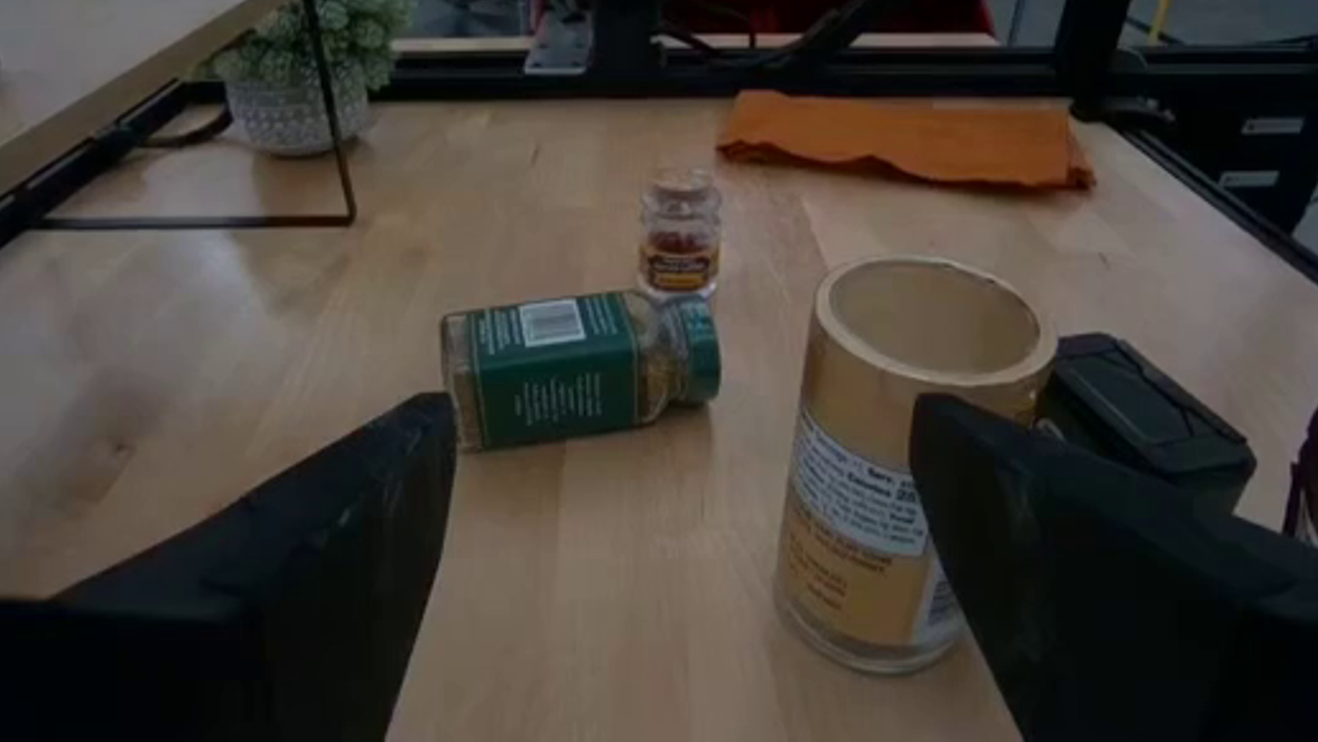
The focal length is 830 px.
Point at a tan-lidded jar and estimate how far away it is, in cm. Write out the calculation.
Position in the image: (926, 325)
Endpoints: (826, 652), (956, 263)
Size in the image = sqrt((956 - 826)^2 + (652 - 263)^2) = 410 px
Physical size ≈ 12.0 cm
Distance from the camera = focal length * physical size / size in the image = 830 * 12.0 / 410 = 24.3 cm
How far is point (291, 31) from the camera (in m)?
0.51
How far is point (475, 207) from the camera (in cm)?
50.5
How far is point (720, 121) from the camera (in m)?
0.62
